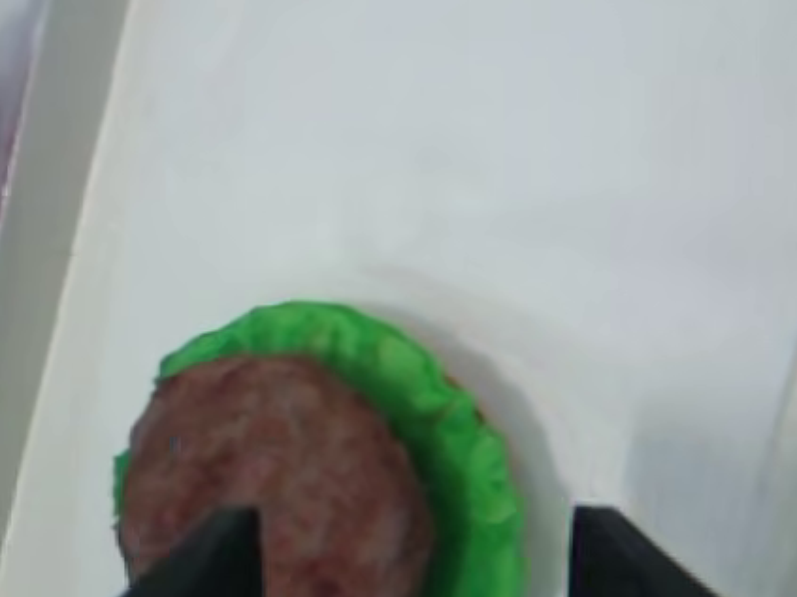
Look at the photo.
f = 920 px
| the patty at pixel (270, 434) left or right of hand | Left |
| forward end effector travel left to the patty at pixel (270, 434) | 0.09 m |
